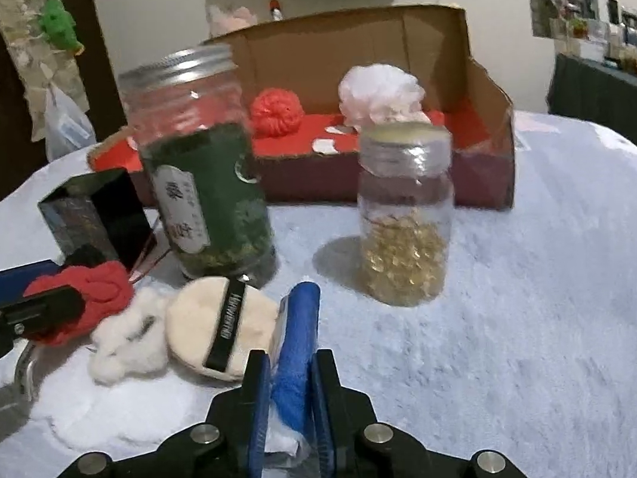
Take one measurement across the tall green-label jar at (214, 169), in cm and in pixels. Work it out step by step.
True span ≈ 5.0 cm
Edges: (151, 184), (253, 160)
Apparent span = √((253 - 151)² + (184 - 160)²) = 105 px
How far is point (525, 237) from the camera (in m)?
0.188
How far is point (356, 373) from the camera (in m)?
0.144
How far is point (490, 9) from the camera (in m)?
0.874
